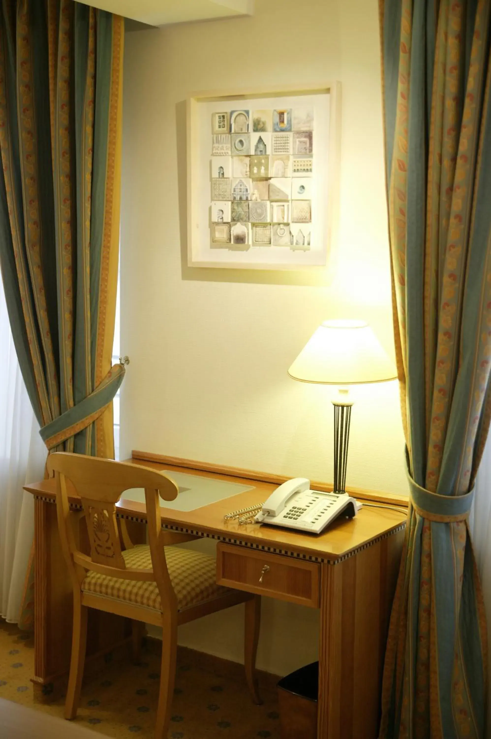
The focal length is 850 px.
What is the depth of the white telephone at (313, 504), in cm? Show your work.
Opposite edges: (267, 498), (355, 515)
Real size parallel to the image plane ~ 25.7 cm
Size in the image = sqrt((355 - 267)**2 + (515 - 498)**2) = 90 px
Distance = focal length * real size / size in the image = 850 * 25.7 / 90 = 242.7 cm
